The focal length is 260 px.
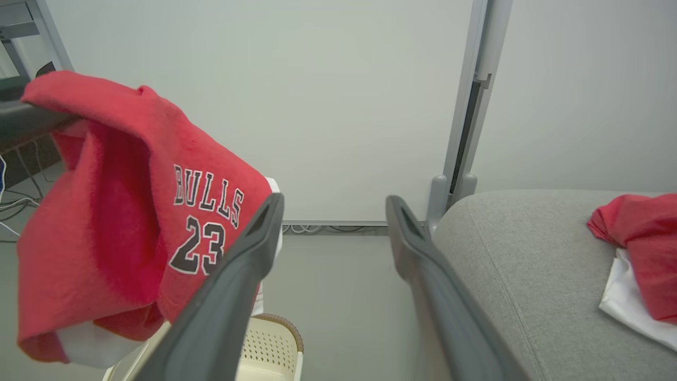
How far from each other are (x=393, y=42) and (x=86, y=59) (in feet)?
2.439

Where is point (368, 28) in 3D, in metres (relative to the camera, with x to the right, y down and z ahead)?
(0.068, -0.340, 0.544)

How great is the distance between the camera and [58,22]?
0.566 meters

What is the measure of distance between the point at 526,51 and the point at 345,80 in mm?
400

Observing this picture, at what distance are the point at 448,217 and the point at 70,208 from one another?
0.487m

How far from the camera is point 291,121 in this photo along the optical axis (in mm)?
661

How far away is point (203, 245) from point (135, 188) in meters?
0.046

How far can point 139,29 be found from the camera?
1.866 feet

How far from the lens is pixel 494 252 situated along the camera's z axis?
1.101 feet

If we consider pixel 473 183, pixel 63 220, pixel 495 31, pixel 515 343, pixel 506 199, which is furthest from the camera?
pixel 473 183

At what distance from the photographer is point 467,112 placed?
0.626 metres

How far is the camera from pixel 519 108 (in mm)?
610

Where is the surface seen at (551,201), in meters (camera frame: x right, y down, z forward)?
(0.338, 0.020, 0.396)

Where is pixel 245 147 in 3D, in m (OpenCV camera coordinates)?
(-0.248, -0.111, 0.708)

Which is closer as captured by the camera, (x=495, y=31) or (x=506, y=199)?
(x=506, y=199)

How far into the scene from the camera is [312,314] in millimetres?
636

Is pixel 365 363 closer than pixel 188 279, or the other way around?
pixel 188 279

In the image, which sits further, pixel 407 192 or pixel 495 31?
pixel 407 192

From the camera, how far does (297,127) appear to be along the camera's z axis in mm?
667

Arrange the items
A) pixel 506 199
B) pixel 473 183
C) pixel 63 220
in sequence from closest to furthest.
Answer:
pixel 63 220
pixel 506 199
pixel 473 183

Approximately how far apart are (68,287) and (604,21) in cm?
86.9

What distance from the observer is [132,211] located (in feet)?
0.416

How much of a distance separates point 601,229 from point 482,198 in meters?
0.160
